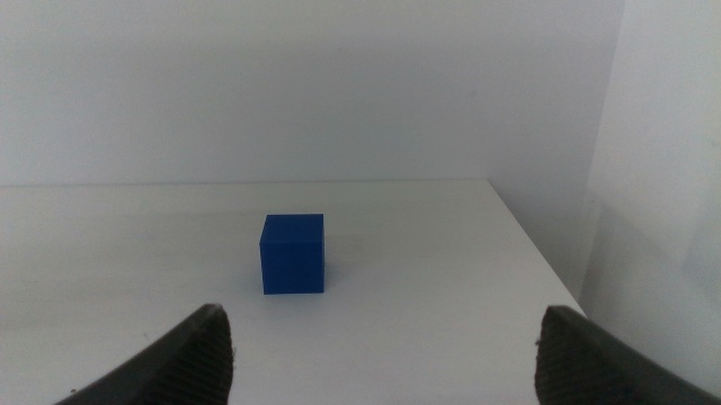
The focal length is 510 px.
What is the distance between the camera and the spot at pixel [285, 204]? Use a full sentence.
The image puts the spot at pixel [285, 204] at a depth of 23.4 inches.
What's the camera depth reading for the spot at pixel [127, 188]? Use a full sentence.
The range from the camera to the spot at pixel [127, 188] is 25.2 inches.
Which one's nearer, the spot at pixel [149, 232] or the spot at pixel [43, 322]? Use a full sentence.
Of the spot at pixel [43, 322] and the spot at pixel [149, 232], the one nearer the lens is the spot at pixel [43, 322].
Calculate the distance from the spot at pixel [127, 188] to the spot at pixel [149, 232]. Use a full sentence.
The distance from the spot at pixel [127, 188] to the spot at pixel [149, 232] is 5.4 inches.
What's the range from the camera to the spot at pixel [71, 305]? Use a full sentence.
The scene depth at the spot at pixel [71, 305] is 16.3 inches.
